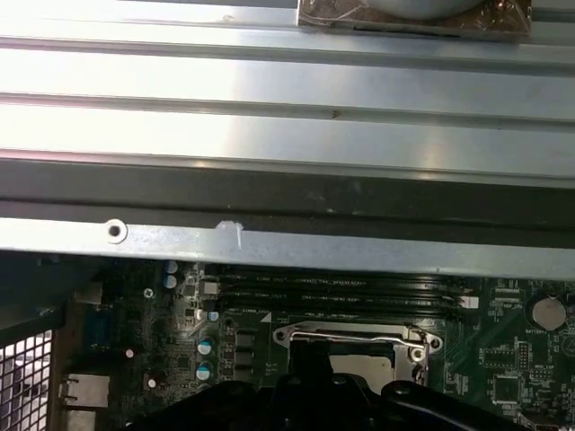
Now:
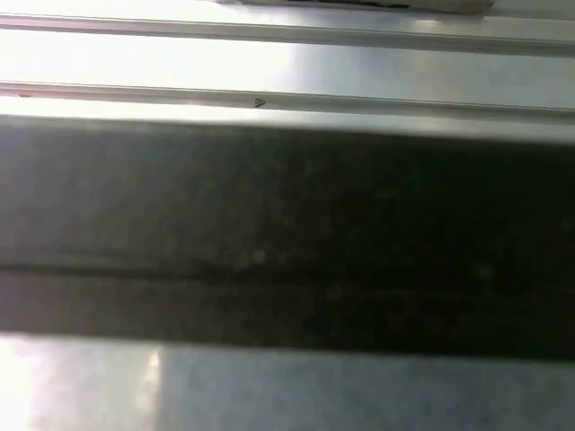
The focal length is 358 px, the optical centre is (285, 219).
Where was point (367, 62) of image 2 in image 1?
[426, 82]
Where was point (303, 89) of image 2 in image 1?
[371, 103]
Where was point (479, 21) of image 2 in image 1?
[516, 48]
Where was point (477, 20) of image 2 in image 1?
[514, 47]
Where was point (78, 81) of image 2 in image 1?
[192, 97]
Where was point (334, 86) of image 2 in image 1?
[399, 102]
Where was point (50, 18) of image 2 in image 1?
[168, 45]
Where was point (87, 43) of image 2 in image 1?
[198, 66]
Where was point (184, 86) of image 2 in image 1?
[279, 102]
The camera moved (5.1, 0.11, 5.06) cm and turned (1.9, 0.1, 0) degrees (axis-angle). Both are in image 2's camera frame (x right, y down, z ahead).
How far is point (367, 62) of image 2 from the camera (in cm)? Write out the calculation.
Same point in image 1: (426, 82)
Lens distortion: small
Corrected for the turn = (426, 82) rotated by (-1.9, -0.1, 0) degrees = (424, 96)
Disparity in x = 424 - 367 = 57 px
Pixels from centre = 424 - 285 = 139 px
Depth = (focal length * move right - pixels from centre * move ahead) / disparity = (358 * 5.1 - 139 * 5.06) / 57 = (1825.8 - 703.34) / 57 = 1122.46 / 57 = 19.7 cm
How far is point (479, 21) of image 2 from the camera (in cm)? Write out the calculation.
Same point in image 1: (516, 48)
Lens distortion: small
Corrected for the turn = (516, 48) rotated by (-1.9, -0.1, 0) degrees = (512, 63)
Disparity in y = 63 - 21 = 42 px
Pixels from centre = 63 - 219 = -156 px
Depth = (focal length * move down - pixels from centre * move ahead) / disparity = (358 * 0.11 - (-156) * 5.06) / 42 = (39.38 - (-789.36)) / 42 = 828.74 / 42 = 19.7 cm
